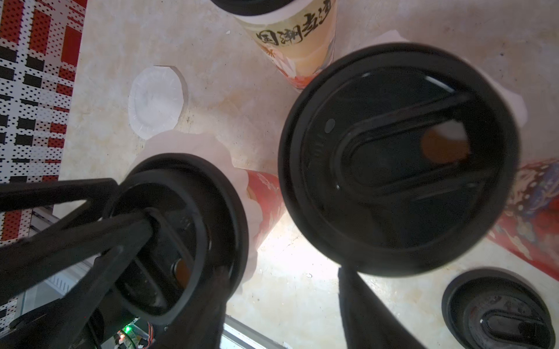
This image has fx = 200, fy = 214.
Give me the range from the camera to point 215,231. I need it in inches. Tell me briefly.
Looks like 3.7 inches.

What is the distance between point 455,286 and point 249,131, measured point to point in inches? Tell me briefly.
About 12.0 inches apart.

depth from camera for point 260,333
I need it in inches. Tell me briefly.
11.3 inches or so.

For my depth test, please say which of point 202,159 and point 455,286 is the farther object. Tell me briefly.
point 455,286

